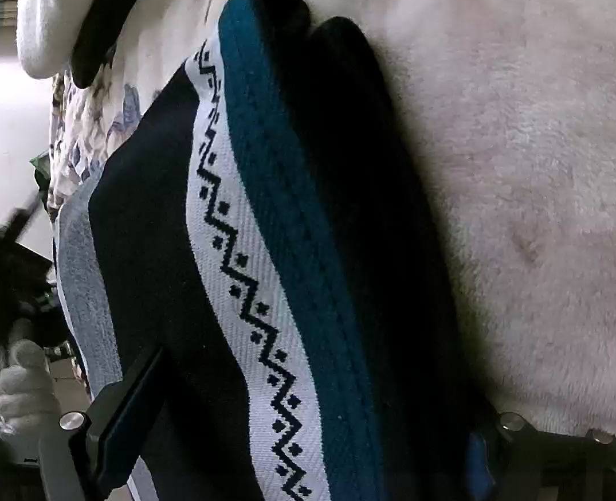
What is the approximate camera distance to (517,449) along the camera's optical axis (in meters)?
0.07

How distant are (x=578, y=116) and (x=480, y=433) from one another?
84mm

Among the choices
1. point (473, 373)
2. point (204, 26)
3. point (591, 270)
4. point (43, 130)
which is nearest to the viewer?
point (591, 270)

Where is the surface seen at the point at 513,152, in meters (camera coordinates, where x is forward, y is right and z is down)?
(0.080, 0.054, -0.025)

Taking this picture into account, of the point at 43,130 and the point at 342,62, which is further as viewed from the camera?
the point at 43,130

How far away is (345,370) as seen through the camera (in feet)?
0.27

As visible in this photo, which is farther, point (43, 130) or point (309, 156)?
point (43, 130)

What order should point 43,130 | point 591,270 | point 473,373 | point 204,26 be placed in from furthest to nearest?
1. point 43,130
2. point 204,26
3. point 473,373
4. point 591,270

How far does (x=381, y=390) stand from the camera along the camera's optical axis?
0.08 metres

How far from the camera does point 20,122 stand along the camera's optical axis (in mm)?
1401

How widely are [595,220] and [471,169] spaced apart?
3.8 centimetres

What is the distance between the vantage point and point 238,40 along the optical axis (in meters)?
0.09

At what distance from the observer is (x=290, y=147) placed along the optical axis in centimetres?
8.3

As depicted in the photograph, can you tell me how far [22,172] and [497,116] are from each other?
2114mm

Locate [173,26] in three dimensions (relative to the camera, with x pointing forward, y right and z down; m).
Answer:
(0.201, -0.093, -0.157)

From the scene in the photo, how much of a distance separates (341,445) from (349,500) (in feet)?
0.06

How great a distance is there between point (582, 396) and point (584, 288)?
1.23 inches

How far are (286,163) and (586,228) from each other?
0.08 metres

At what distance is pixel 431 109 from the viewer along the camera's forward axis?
95mm

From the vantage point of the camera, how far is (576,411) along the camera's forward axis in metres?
0.07

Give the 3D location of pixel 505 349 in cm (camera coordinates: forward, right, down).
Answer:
(8.9, 5.7, 2.8)

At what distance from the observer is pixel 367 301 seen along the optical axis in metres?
0.08
